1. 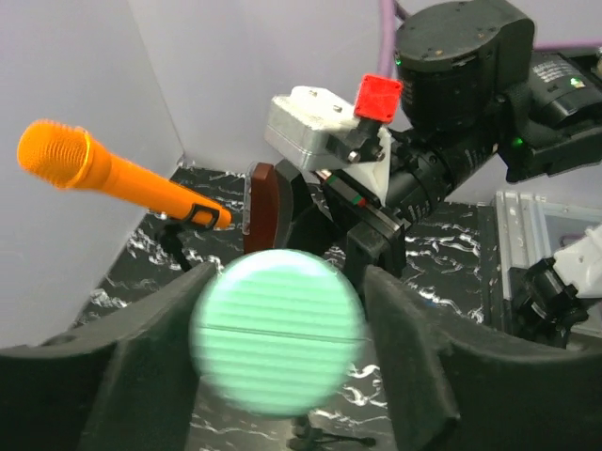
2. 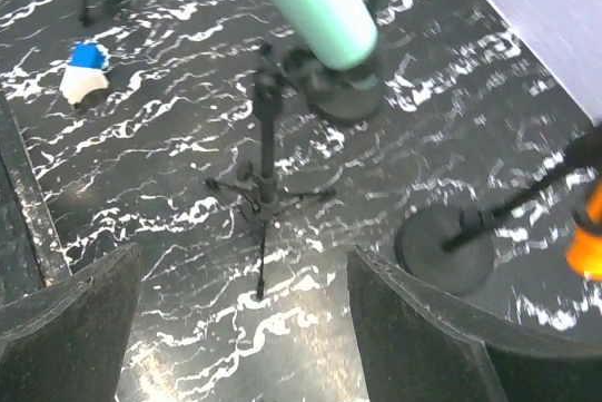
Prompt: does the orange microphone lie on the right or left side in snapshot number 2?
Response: right

